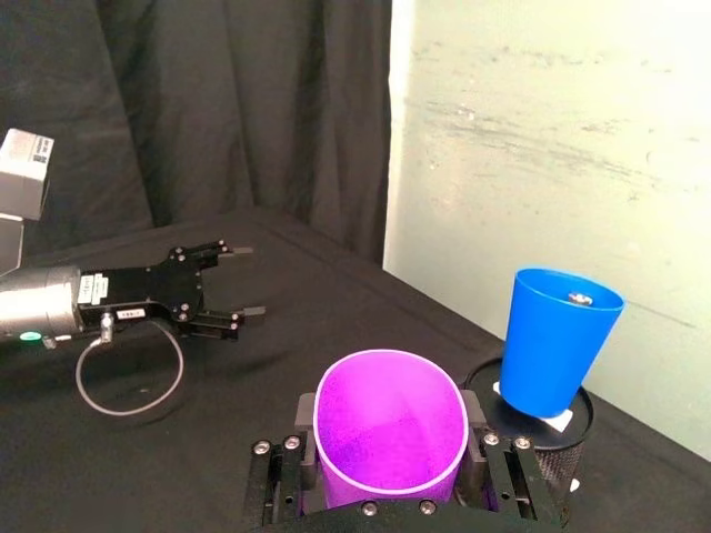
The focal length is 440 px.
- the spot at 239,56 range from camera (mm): 754
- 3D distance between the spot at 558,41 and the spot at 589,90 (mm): 88
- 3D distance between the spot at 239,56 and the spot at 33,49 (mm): 295
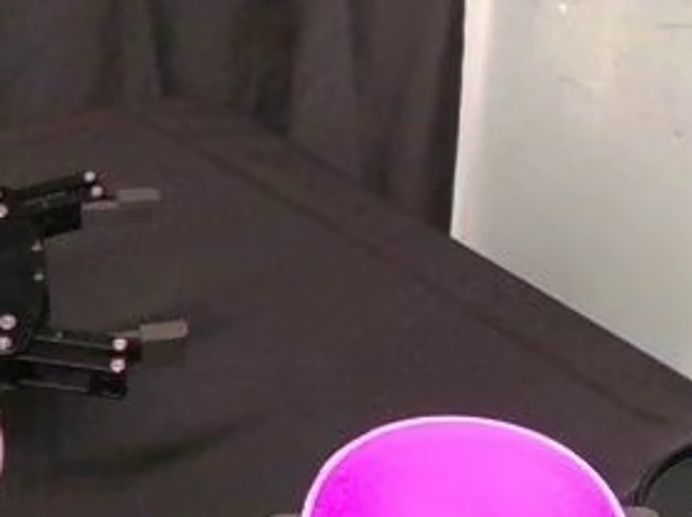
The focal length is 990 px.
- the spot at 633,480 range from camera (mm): 456
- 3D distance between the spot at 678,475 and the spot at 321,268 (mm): 343
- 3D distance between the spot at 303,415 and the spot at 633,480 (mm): 164
